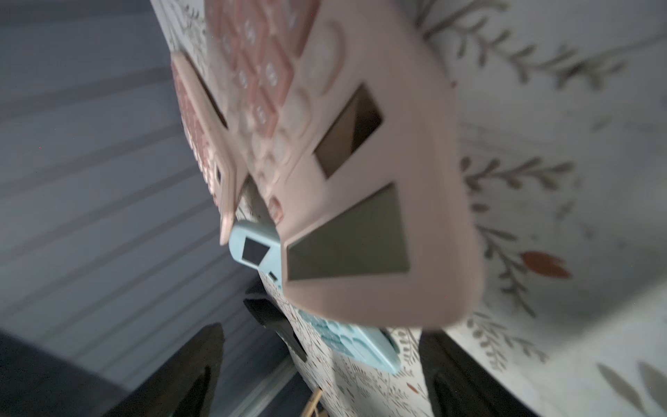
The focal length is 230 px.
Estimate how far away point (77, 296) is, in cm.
28.1
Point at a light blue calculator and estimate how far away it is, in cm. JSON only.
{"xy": [360, 342], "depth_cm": 16.0}
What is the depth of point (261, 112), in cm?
10.2
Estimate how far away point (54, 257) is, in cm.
24.8
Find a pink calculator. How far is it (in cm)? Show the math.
Location: (223, 168)
Endpoints: (186, 57), (235, 211)
Size in the image = sqrt((235 - 186)^2 + (211 - 57)^2) = 162 px
True size ≈ 12.9 cm
Distance = focal length * true size / size in the image = 230 * 12.9 / 162 = 18.3 cm
